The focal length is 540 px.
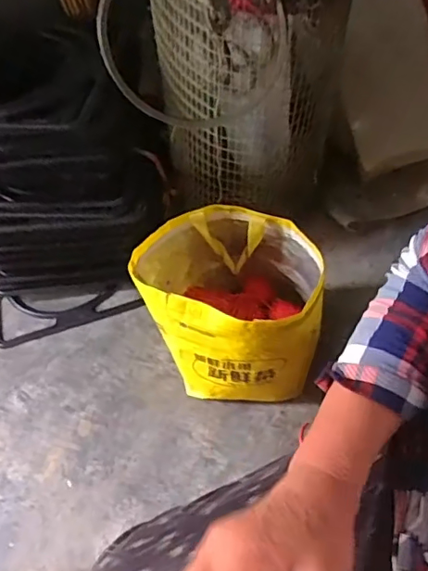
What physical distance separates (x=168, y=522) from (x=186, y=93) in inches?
24.25

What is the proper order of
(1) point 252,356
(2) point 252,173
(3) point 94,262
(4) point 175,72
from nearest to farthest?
1. (1) point 252,356
2. (4) point 175,72
3. (2) point 252,173
4. (3) point 94,262

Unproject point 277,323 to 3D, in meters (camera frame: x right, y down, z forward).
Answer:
(0.082, 0.050, 0.689)

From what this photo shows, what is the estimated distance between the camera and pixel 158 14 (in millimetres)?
781

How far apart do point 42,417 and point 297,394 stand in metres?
0.440

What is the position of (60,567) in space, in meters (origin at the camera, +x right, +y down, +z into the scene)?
(-0.225, 0.415, 0.790)

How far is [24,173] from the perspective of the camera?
2.853ft

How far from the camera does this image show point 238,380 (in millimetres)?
812

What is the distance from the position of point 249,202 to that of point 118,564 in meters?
0.691

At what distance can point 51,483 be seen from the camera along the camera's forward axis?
0.862 meters

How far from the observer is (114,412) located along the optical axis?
925 mm

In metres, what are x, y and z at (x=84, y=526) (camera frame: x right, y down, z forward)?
(-0.196, 0.366, 0.818)

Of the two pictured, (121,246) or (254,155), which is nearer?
(254,155)

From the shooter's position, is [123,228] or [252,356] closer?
[252,356]

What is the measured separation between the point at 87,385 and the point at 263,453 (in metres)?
0.332

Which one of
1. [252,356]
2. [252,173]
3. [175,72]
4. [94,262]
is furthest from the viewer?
[94,262]

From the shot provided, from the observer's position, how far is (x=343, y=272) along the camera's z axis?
993 millimetres

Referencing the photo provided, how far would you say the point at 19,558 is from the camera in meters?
0.806

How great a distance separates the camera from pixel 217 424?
34.68 inches

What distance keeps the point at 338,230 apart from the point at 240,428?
42.0cm

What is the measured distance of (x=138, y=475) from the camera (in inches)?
33.52

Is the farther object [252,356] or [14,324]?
[14,324]

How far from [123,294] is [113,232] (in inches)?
6.17
